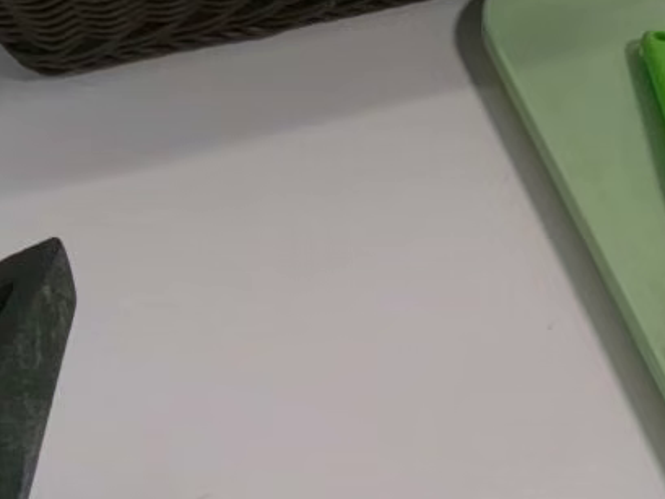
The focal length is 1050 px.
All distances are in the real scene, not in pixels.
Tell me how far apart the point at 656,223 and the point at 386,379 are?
11.4 centimetres

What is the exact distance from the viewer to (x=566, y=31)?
0.413 metres

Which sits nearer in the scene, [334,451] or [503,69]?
[334,451]

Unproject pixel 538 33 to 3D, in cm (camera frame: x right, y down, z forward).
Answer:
(8.1, -8.4, 41.1)

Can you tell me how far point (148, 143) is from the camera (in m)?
0.378

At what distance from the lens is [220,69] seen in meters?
0.400

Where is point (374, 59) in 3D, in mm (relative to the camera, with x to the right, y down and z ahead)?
(17, -72, 405)

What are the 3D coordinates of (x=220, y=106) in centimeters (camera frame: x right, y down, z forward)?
(-4.0, -5.2, 38.9)

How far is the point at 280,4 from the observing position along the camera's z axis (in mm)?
392

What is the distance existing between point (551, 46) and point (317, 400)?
0.176 meters

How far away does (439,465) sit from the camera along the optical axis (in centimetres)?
31.3

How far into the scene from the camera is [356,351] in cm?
33.4

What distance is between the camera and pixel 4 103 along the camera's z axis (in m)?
0.386

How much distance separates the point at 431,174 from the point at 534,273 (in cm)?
5.3

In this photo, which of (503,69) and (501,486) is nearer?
(501,486)

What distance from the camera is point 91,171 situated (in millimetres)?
371

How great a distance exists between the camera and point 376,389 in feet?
1.073

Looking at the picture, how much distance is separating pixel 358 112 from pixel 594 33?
0.102m

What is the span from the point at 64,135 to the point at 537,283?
17.4 centimetres

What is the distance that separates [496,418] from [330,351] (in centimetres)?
5.6
